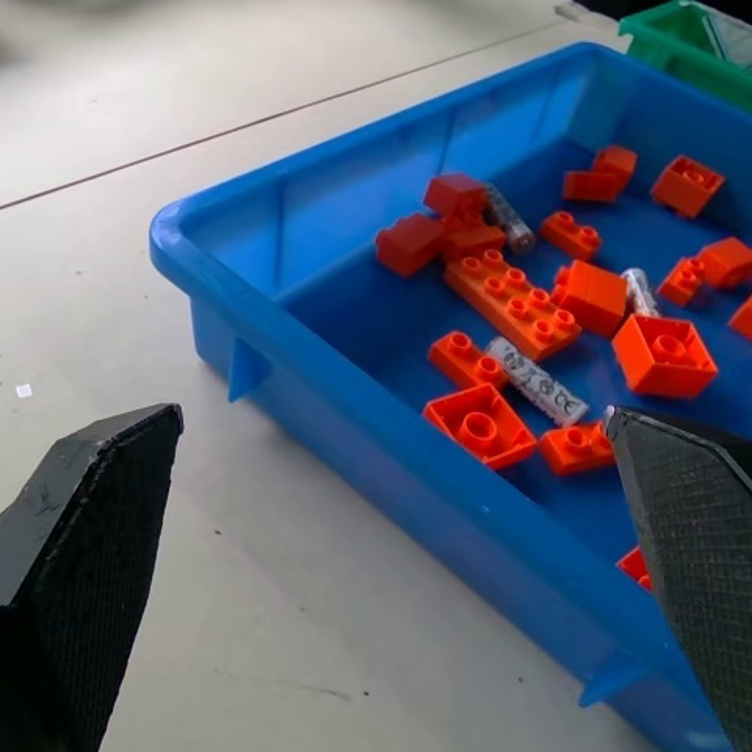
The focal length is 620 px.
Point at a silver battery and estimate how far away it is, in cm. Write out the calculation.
Location: (528, 376)
Opposite edges: (488, 347), (578, 420)
Size in pixels = √((578 − 488)² + (420 − 347)²) = 116 px
Actual size ≈ 4.3 cm
Distance = focal length × actual size / size in pixels = 620 × 4.3 / 116 = 23.0 cm
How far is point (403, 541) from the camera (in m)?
0.196
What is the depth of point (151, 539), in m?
0.086
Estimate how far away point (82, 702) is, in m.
0.066
